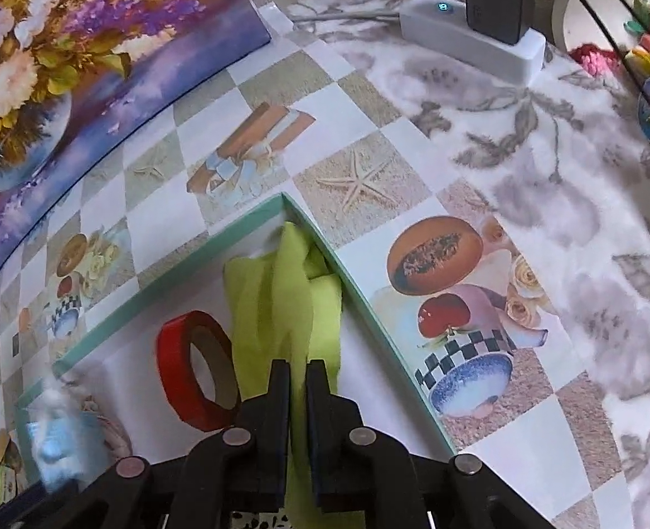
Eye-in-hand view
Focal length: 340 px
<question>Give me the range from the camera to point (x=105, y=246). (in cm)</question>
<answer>24 centimeters</answer>
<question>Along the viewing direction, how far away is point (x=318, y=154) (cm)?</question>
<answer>21 centimeters</answer>
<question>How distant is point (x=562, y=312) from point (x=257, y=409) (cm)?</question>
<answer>15 centimeters</answer>
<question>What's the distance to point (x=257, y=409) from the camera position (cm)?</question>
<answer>9 centimeters</answer>
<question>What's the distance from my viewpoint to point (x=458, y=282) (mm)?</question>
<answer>162 millimeters</answer>
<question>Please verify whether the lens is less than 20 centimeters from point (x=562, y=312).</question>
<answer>yes</answer>
